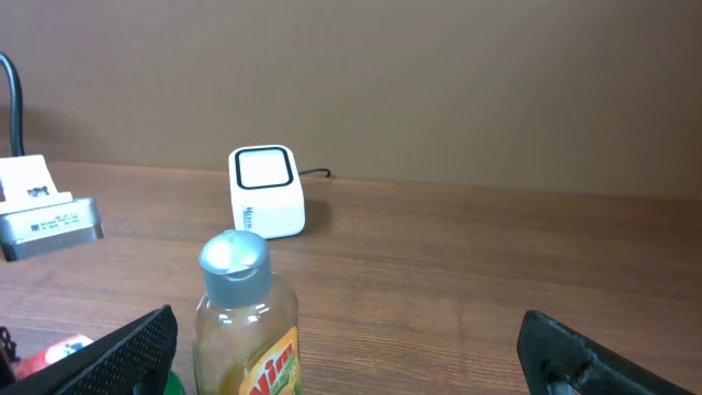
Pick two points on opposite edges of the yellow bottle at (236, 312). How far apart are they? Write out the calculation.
Physical span ≈ 4.8 cm
Opposite edges: (197, 312), (296, 312)
Span in the image = 296 − 197 = 99 px
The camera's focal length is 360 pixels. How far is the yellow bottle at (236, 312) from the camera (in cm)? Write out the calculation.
Distance = focal length × physical span / span in the image = 360 × 4.8 / 99 = 17.5 cm
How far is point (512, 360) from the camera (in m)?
0.30
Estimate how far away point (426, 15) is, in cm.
50.0
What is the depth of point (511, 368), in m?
0.29
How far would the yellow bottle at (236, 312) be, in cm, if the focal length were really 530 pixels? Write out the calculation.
Distance = focal length × physical span / span in the image = 530 × 4.8 / 99 = 25.7 cm
